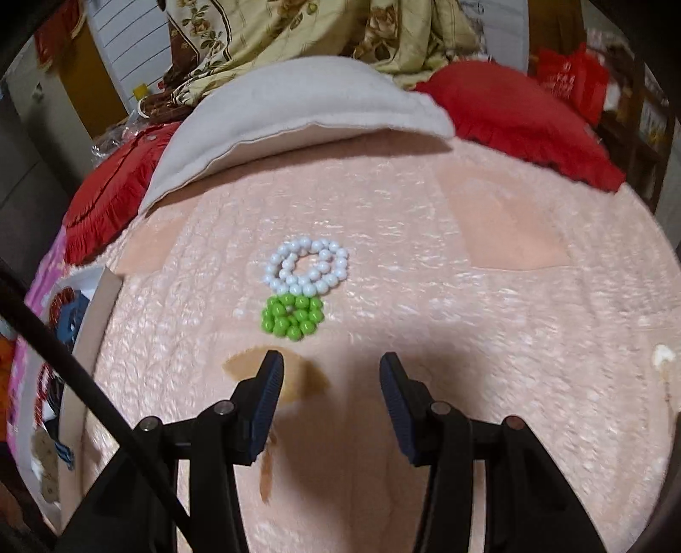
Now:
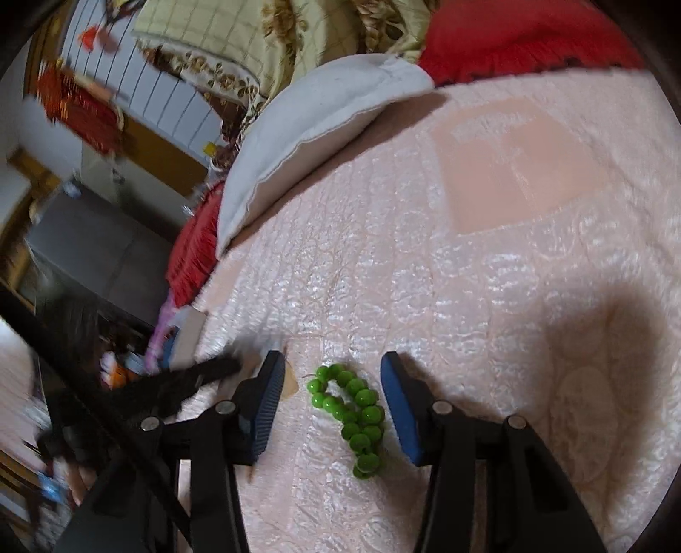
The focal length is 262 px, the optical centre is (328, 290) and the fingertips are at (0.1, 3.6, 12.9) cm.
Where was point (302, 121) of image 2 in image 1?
[317, 103]
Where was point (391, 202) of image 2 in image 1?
[402, 218]
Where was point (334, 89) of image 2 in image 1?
[363, 91]
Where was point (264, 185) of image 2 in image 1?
[244, 147]
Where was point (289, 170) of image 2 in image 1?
[277, 142]
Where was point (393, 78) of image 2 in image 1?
[426, 113]
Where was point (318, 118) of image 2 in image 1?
[336, 108]
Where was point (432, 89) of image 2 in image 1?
[450, 137]
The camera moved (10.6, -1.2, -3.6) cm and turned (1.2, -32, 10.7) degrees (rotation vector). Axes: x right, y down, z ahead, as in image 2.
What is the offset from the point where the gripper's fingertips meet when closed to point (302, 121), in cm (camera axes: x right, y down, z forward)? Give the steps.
Match in image 1: (317, 103)
Lens distortion: large, but it mostly cancels out here
Without the rotation = (317, 103) rotated by (-1.2, 32, -10.7) degrees = (434, 84)
Shift in x = 434 - 302 = 132 px
Pixels from centre = 434 - 328 = 106 px
Depth = (focal length · move right - pixels from centre · move ahead) / shift = (262 · 10.6 - 106 · (-3.6)) / 132 = (2777.2 - (-381.6)) / 132 = 3158.8 / 132 = 23.9 cm
Right of the camera ≈ -2.8 cm
Down from the camera ≈ -18.4 cm
Offset = (right, down, depth) - fingertips = (-2.8, -18.4, 23.9) - (0.1, 3.6, 12.9) = (-2.9, -22.0, 11.0) cm
Is that point where the fingertips would close? no
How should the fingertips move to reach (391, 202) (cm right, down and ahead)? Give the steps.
Match in image 1: (402, 218)
Lens distortion: small
Without the rotation = (402, 218) rotated by (-1.2, 32, -10.7) degrees = (589, 162)
Shift in x = 589 - 391 = 198 px
Pixels from centre = 589 - 328 = 261 px
Depth = (focal length · move right - pixels from centre · move ahead) / shift = (262 · 10.6 - 261 · (-3.6)) / 198 = (2777.2 - (-939.6)) / 198 = 3716.8 / 198 = 18.8 cm
Right of the camera ≈ 4.8 cm
Down from the camera ≈ -6.7 cm
Offset = (right, down, depth) - fingertips = (4.8, -6.7, 18.8) - (0.1, 3.6, 12.9) = (4.7, -10.3, 5.9) cm
Is that point where the fingertips would close? no
